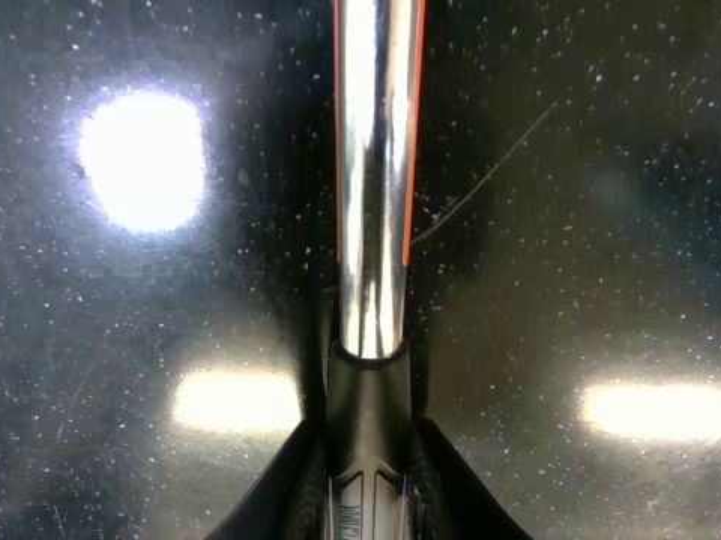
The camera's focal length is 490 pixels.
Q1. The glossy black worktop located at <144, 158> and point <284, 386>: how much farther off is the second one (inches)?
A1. Around 0.8 inches.

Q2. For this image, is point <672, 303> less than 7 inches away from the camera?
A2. Yes.

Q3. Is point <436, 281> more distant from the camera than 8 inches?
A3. No.

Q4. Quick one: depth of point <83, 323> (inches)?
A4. Around 3.4 inches.

